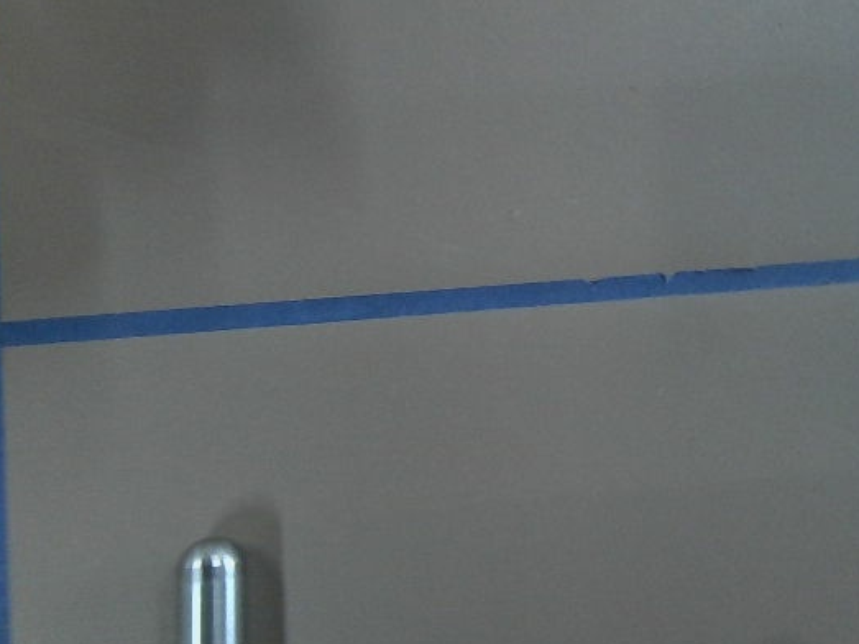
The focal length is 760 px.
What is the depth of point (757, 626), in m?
0.303
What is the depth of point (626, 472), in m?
0.304
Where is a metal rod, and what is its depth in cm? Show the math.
Position in the image: (212, 564)
Opposite edges: (181, 636), (242, 635)
Apparent span = √((242 - 181)² + (636 - 635)²) = 61 px
Real span ≈ 2.2 cm
Distance from the camera = focal length × real span / apparent span = 760 × 2.2 / 61 = 27.4 cm
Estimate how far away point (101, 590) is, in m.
0.291
